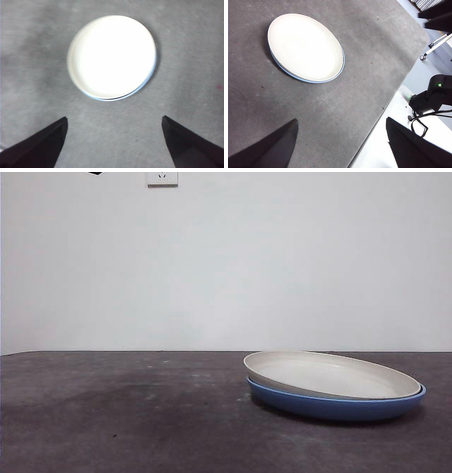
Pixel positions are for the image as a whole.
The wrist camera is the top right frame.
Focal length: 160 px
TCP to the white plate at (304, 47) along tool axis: 34.3cm
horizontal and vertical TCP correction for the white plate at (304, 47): 10.6cm left; 1.2cm up
